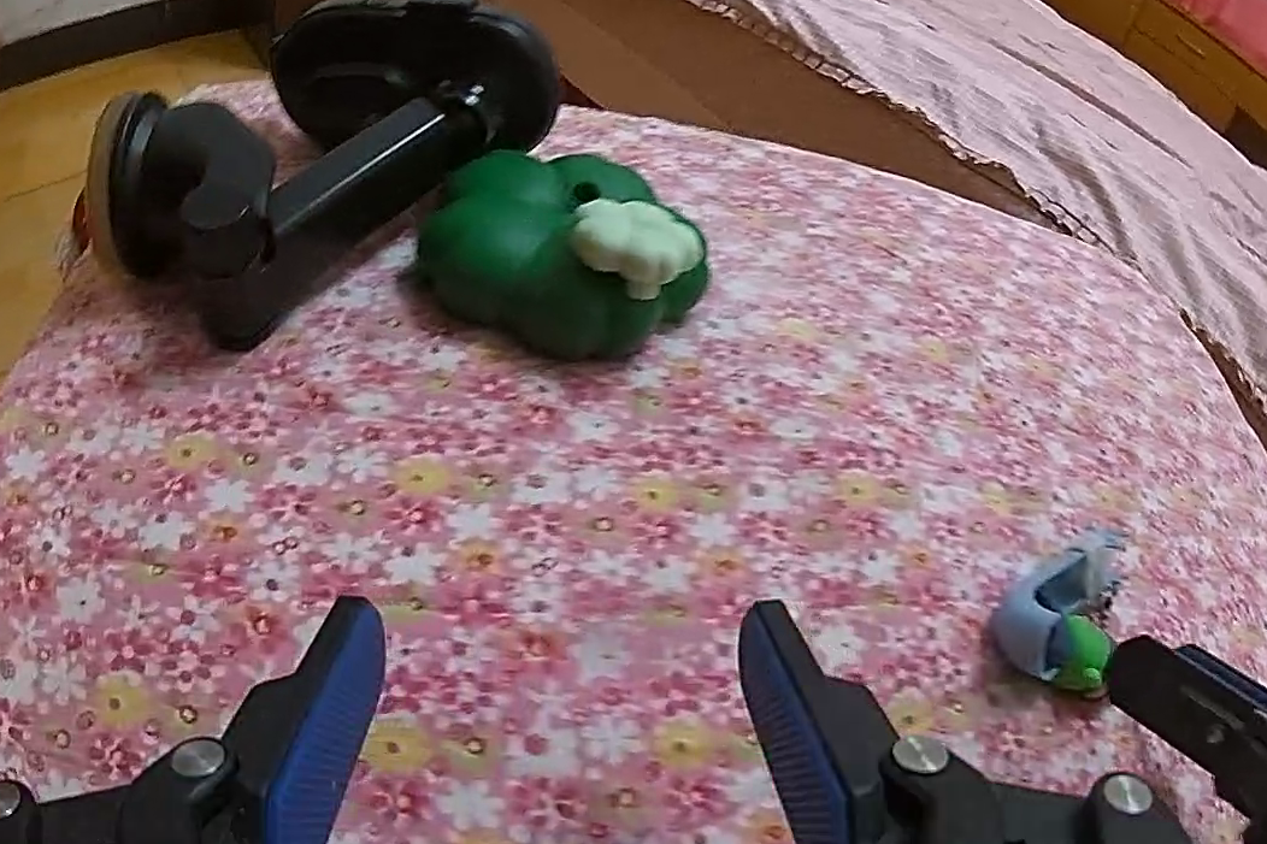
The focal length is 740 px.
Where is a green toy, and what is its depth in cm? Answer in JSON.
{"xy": [563, 253], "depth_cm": 20.7}
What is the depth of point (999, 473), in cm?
22.1
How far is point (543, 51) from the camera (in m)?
0.243
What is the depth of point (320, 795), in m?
0.080
